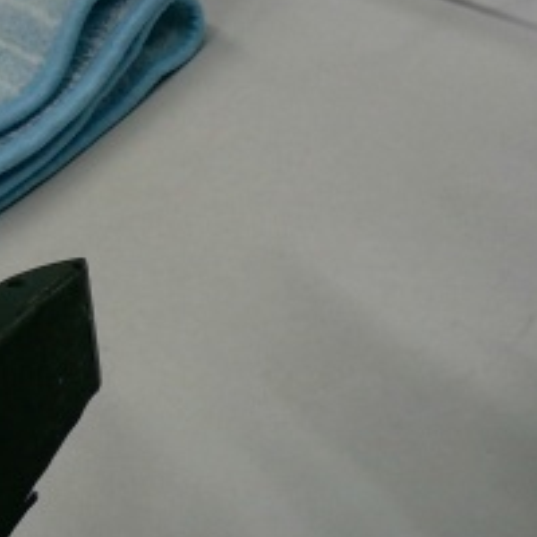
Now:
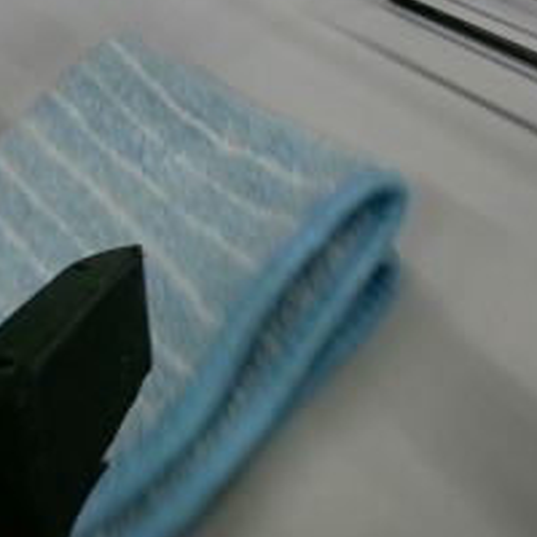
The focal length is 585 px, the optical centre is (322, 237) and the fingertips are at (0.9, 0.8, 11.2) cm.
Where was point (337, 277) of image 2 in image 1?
out of view
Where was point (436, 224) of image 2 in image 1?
[232, 4]
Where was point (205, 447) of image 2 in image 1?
[51, 105]
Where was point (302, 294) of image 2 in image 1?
[118, 10]
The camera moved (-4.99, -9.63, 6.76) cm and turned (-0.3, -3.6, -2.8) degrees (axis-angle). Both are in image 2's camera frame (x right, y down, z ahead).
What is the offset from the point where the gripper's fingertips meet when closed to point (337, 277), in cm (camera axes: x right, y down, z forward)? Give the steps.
Match in image 1: out of view, so can't triangulate
Depth ≈ 14.1 cm
Right of the camera = (x - centre x) × depth / focal length = (337 - 322) × 14.1 / 585 = 0.4 cm
Down from the camera = (y - centre y) × depth / focal length = (277 - 237) × 14.1 / 585 = 1.0 cm
From the fingertips = (right, down, depth) - fingertips = (0.4, 1.0, 14.1) - (0.9, 0.8, 11.2) = (-0.5, 0.2, 2.9) cm
If I closed now, would that point be between the fingertips? no
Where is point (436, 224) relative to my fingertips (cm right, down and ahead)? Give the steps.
Match in image 1: (232, 4)
Lens distortion: small
Corrected for the turn = (232, 4) rotated by (0.3, 3.6, 2.8) degrees = (281, -1)
Parallax in y = -1 - 224 = -225 px
Pixels from centre = -1 - 237 = -238 px
Depth = (focal length × move down - pixels from centre × move ahead) / parallax = (585 × (-9.63) - (-238) × 6.76) / (-225) = (-5633.55 - (-1608.88)) / (-225) = -4024.67 / (-225) = 17.9 cm
Right of the camera = (x - centre x) × depth / focal length = (436 - 322) × 17.9 / 585 = 3.5 cm
Down from the camera = (y - centre y) × depth / focal length = (224 - 237) × 17.9 / 585 = -0.4 cm
From the fingertips = (right, down, depth) - fingertips = (3.5, -0.4, 17.9) - (0.9, 0.8, 11.2) = (2.6, -1.2, 6.7) cm
If I closed now, would that point be between the fingertips? no
